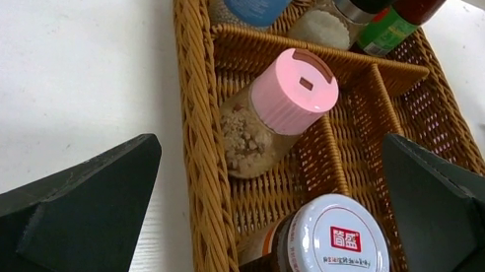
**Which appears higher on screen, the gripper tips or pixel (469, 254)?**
the gripper tips

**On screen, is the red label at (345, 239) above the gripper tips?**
no

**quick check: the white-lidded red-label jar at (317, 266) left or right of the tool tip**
right

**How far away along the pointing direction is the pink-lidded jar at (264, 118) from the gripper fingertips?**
~64 mm

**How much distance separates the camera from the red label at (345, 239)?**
~209 mm

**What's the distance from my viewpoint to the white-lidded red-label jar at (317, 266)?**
~193 mm

